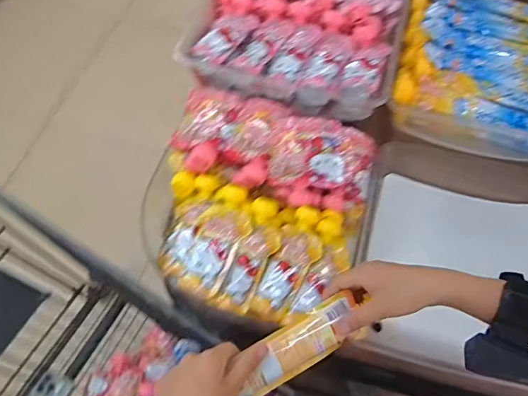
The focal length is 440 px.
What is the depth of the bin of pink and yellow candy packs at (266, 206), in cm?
59.7
